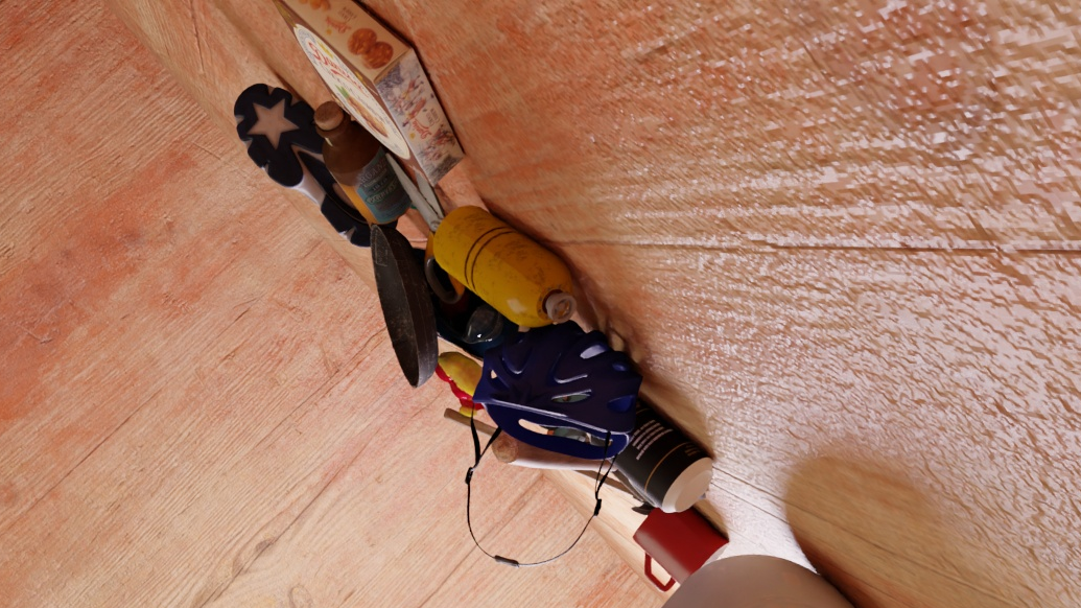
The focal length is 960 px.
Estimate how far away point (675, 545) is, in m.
1.253
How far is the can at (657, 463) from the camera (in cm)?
99.4
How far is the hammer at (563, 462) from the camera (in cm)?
119.5
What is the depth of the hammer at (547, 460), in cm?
131.1
